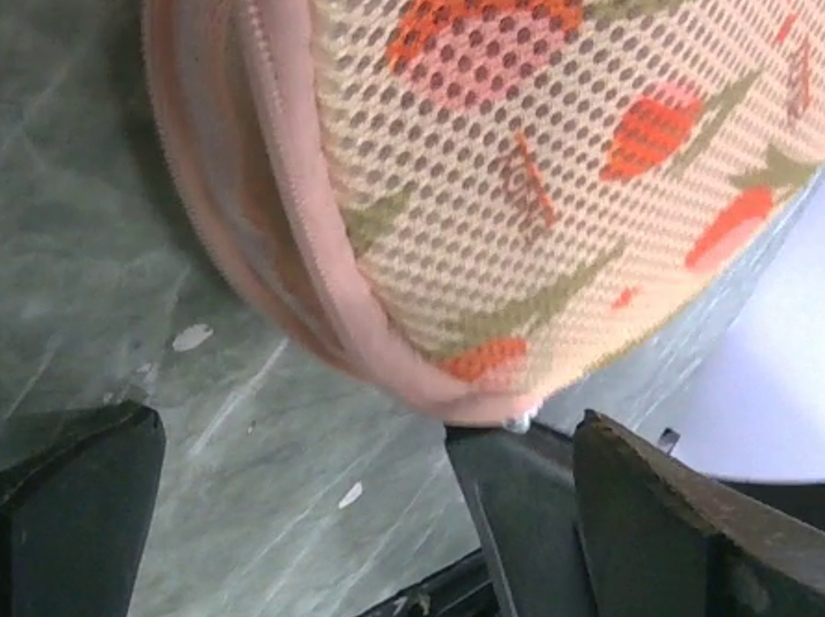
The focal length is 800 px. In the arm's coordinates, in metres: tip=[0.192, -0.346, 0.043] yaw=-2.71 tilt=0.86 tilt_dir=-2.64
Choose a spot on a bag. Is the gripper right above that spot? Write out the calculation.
Bag: pixel (510, 82)
Where the gripper would land: (252, 340)
Gap right in the picture: about 0.019 m
Gap up in the picture: about 0.066 m
Picture right, in the arm's axes = (cos(yaw), sin(yaw)) = (cos(-2.71), sin(-2.71)) = (-0.908, -0.418)
Picture up, in the arm's axes = (-sin(yaw), cos(yaw)) = (0.418, -0.908)
Move = gap right * picture right + gap up * picture up = 0.019 * (-0.908, -0.418) + 0.066 * (0.418, -0.908) = (0.010, -0.068) m
Goal = tip + move = (0.192, -0.346) + (0.010, -0.068) = (0.202, -0.414) m
Length of the move = sqrt(0.010^2 + (-0.068)^2) = 0.069 m
Lined up (within 0.02 m)? 0.069 >= 0.02, so no
